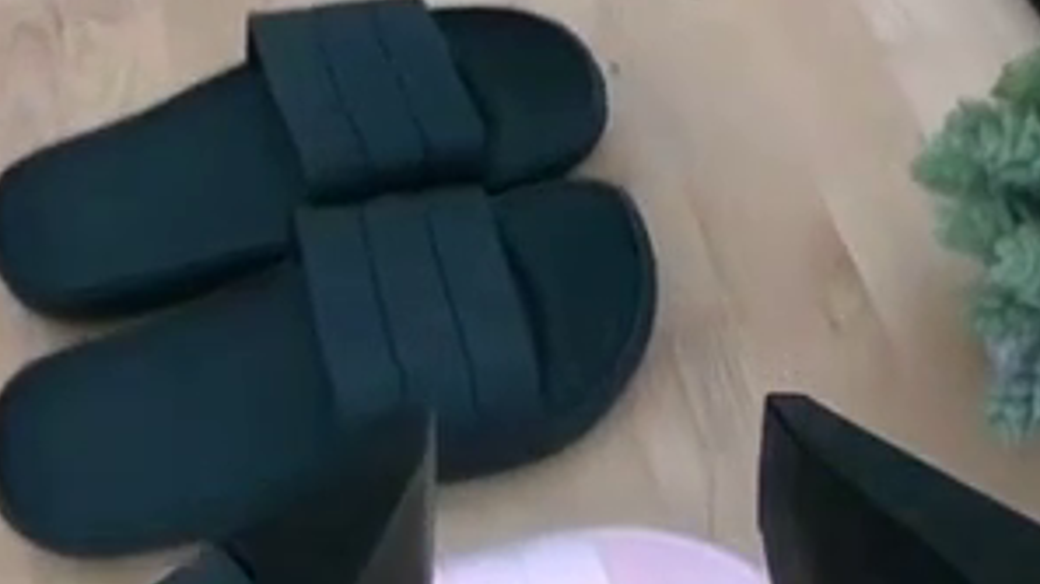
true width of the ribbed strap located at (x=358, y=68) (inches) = 2.7
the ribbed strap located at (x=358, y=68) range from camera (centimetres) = 41.2
